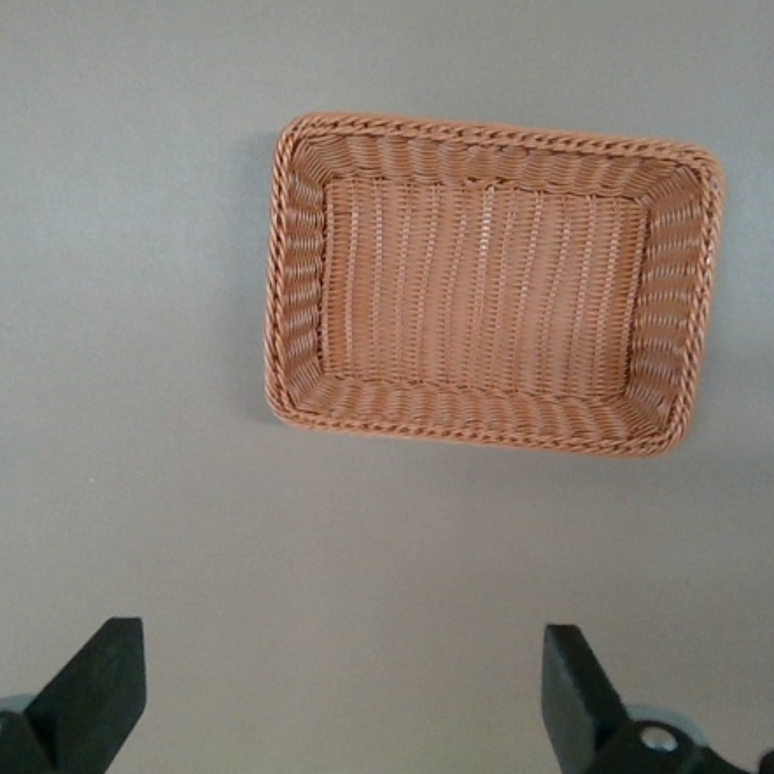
[request] Need to align with the brown wicker basket located at (496, 424): what's my horizontal and vertical correction? [centimeters] Roughly is fine. Format: JSON Count right and down as positive.
[reply] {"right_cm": 10, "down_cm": -1}
[request] With 30 centimeters more along my pointing direction, would I still be short of the brown wicker basket located at (496, 424)? Format: JSON
[reply] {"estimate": true}
